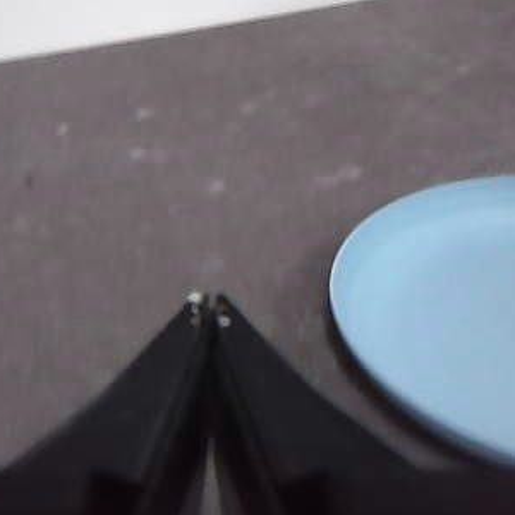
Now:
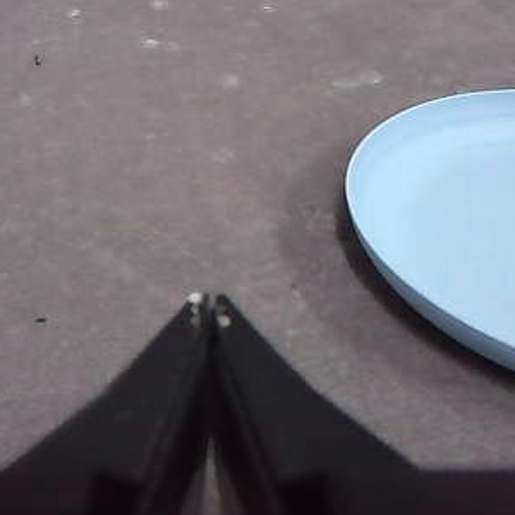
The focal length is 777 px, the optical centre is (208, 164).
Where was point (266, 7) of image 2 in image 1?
[246, 108]
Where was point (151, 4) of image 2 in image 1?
[136, 114]
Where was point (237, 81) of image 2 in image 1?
[222, 186]
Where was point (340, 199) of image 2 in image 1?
[327, 301]
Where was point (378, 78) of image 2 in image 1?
[357, 172]
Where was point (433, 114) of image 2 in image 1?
[409, 208]
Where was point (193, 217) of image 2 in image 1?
hidden
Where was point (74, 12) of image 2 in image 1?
[63, 129]
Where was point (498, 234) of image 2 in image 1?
[481, 325]
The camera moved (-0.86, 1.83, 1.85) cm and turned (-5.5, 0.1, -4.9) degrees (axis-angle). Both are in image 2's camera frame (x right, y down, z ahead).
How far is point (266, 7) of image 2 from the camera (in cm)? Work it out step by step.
Match in image 1: (246, 108)
Lens distortion: small
Without the rotation = (246, 108) rotated by (5.5, -0.1, 4.9) degrees = (253, 36)
Disparity in y = 36 - 7 = 29 px
Pixels from centre = 36 - 164 = -128 px
Depth = (focal length · move down - pixels from centre · move ahead) / disparity = (777 · 1.83 - (-128) · 1.85) / 29 = (1421.91 - (-236.8)) / 29 = 1658.71 / 29 = 57.2 cm
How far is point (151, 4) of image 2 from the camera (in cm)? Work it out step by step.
Match in image 1: (136, 114)
Lens distortion: small
Without the rotation = (136, 114) rotated by (5.5, -0.1, 4.9) degrees = (142, 32)
Disparity in y = 32 - 4 = 28 px
Pixels from centre = 32 - 164 = -132 px
Depth = (focal length · move down - pixels from centre · move ahead) / disparity = (777 · 1.83 - (-132) · 1.85) / 28 = (1421.91 - (-244.2)) / 28 = 1666.11 / 28 = 59.5 cm
